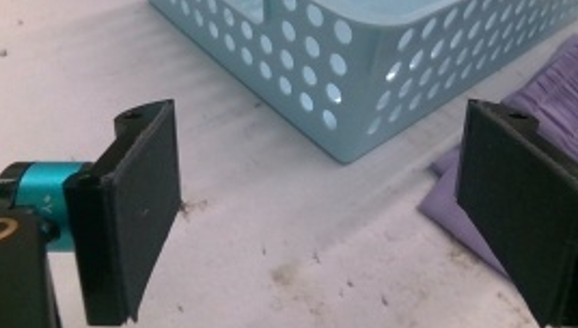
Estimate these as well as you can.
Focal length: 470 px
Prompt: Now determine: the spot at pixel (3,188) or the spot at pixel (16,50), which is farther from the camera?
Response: spot at pixel (16,50)

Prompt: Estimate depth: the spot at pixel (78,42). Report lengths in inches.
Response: 11

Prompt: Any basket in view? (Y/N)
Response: Y

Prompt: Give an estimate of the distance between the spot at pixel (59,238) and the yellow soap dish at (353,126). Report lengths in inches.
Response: not in view

